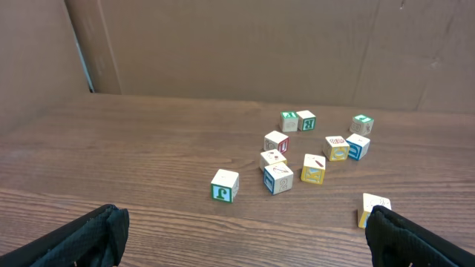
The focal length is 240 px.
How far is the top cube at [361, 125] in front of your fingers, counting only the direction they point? 35.0 cm
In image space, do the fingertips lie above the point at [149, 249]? yes
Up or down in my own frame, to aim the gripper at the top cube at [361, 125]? down
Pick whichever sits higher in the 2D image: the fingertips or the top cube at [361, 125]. the top cube at [361, 125]
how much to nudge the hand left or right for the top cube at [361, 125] 23.5 cm to the right
